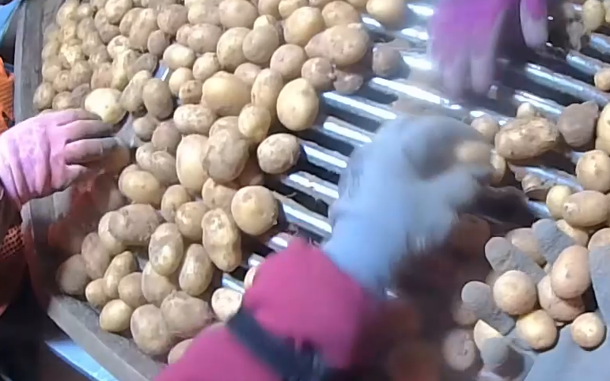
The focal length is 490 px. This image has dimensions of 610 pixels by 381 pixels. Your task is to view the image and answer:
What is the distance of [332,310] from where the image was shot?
279 mm

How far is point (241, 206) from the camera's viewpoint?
0.45 metres

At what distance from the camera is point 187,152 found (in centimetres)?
49.3

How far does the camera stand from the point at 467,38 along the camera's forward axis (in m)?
0.39

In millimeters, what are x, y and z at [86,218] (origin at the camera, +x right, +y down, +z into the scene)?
(-285, 28, 581)

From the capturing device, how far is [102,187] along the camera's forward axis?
0.53m

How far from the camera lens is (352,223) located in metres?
0.32

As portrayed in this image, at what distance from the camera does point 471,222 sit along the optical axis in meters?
0.38

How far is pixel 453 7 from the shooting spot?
39.8 centimetres

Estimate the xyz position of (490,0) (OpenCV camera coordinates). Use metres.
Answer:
(0.145, -0.164, 0.366)

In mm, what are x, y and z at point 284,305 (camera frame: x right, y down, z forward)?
(-14, 68, 289)

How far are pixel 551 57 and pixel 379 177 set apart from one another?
9.24 inches

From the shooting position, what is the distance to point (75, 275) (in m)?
0.53
